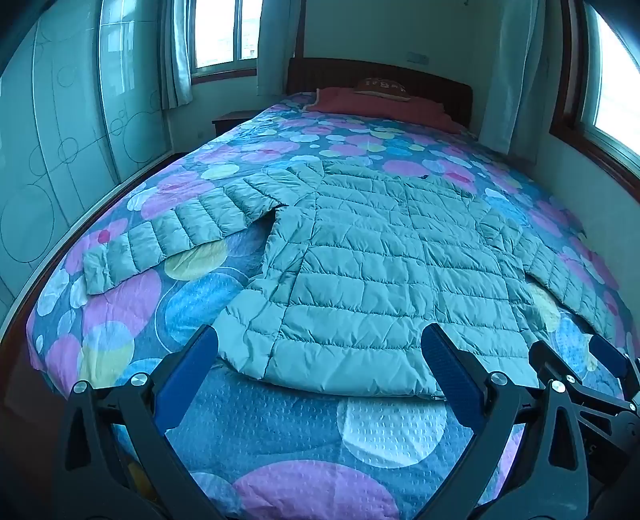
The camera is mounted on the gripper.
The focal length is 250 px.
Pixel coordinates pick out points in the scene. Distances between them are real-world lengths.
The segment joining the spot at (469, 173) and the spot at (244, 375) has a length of 83.9 centimeters.
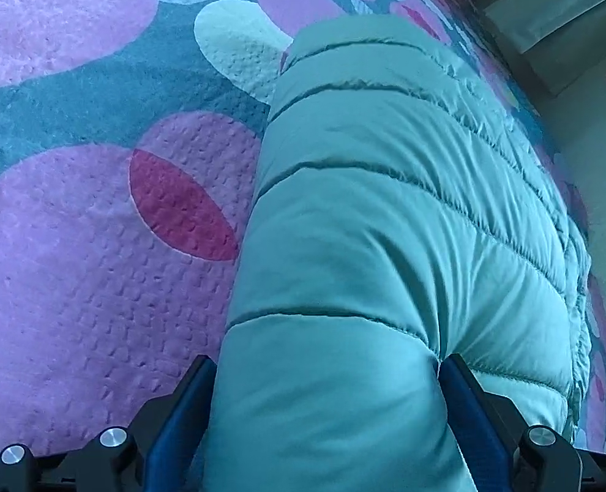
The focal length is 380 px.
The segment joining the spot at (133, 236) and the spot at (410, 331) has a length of 10.4 centimeters.
